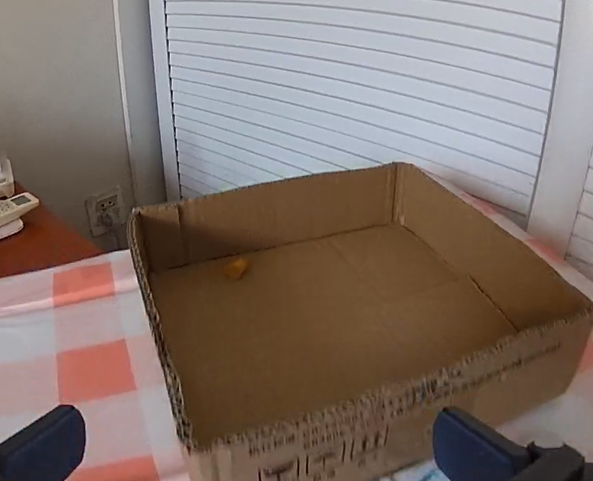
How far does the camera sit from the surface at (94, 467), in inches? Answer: 11 in
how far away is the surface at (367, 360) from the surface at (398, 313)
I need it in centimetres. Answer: 6 cm
